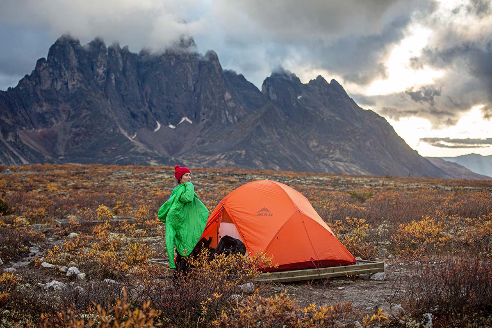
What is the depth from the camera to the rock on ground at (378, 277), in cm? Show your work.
Opposite edges: (369, 276), (385, 276)
Physical span parallel to the image plane ≈ 35.4 cm
Span in the image = 385 - 369 = 16 px
Focal length ≈ 320 px
Distance = focal length · physical span / span in the image = 320 · 35.4 / 16 = 708.0 cm
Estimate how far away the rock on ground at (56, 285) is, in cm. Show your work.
Opposite edges: (45, 283), (65, 286)
Physical span parallel to the image plane ≈ 38.4 cm
Span in the image = √((65 - 45)² + (286 - 283)²) = 20 px
Distance = focal length · physical span / span in the image = 320 · 38.4 / 20 = 614.4 cm
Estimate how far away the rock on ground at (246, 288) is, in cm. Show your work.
Opposite edges: (235, 290), (254, 286)
Physical span parallel to the image plane ≈ 34.5 cm
Span in the image = √((254 - 235)² + (290 - 286)²) = 19 px
Distance = focal length · physical span / span in the image = 320 · 34.5 / 19 = 581.1 cm
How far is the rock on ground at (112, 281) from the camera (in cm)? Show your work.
Opposite edges: (103, 280), (118, 282)
Physical span parallel to the image plane ≈ 30.9 cm
Span in the image = √((118 - 103)² + (282 - 280)²) = 15 px
Distance = focal length · physical span / span in the image = 320 · 30.9 / 15 = 659.2 cm
